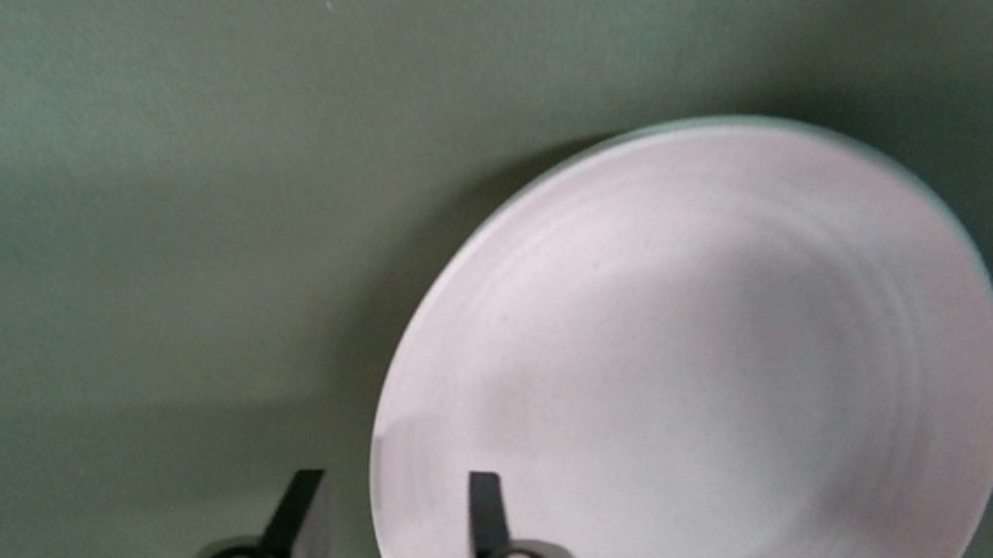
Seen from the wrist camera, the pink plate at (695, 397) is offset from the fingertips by 9.3cm to the right.
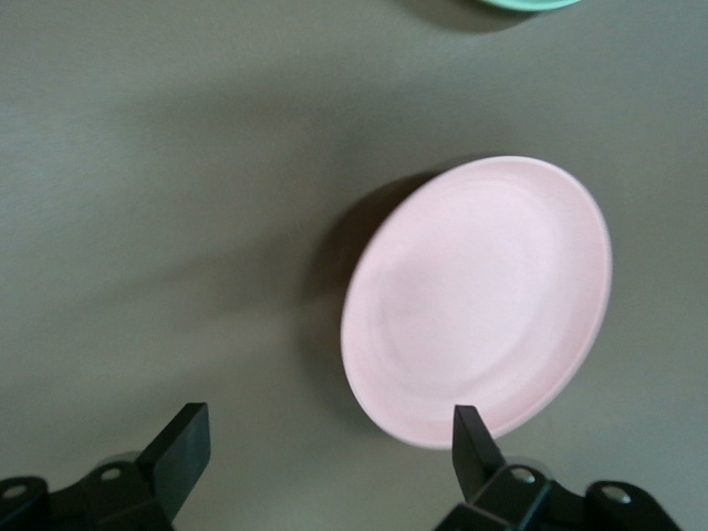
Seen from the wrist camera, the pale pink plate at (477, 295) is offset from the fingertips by 9.4cm to the right.
